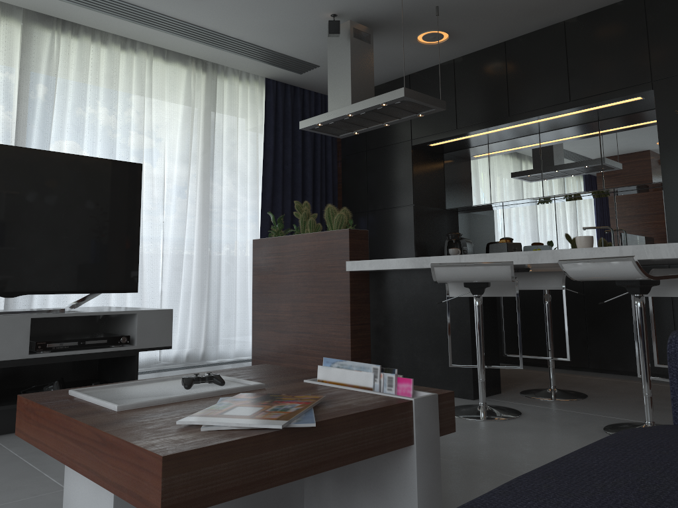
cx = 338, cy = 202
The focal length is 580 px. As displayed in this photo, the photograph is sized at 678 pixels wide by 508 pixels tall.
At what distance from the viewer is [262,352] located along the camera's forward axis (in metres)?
4.18

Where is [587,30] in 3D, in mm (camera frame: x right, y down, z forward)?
(1794, -1241, 4220)

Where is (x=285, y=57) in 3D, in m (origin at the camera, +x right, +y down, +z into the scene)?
(-0.46, -1.23, 4.99)

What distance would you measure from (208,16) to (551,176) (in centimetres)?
299

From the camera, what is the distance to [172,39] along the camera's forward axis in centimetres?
461

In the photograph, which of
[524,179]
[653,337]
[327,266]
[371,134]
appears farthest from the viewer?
[371,134]

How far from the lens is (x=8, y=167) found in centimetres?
275

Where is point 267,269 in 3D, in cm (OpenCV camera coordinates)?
(-52, 49, 423)

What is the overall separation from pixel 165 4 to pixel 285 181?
2.03m

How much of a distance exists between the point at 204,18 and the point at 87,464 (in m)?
3.64

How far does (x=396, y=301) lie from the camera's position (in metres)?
3.55

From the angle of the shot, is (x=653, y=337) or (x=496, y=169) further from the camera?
(x=496, y=169)

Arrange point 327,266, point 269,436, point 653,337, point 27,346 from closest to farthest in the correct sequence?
point 269,436
point 27,346
point 653,337
point 327,266

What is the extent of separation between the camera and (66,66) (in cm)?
429

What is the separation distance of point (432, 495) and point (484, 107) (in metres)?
3.85

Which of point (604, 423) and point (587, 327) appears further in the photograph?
point (587, 327)

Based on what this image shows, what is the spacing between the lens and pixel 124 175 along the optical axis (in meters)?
3.14

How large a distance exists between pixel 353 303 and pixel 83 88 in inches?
101

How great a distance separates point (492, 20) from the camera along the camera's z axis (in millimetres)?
4354

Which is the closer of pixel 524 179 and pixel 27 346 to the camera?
pixel 27 346

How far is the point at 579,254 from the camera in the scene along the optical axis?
255 centimetres

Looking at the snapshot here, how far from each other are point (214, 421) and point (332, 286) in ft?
8.49

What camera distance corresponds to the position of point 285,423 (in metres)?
1.11
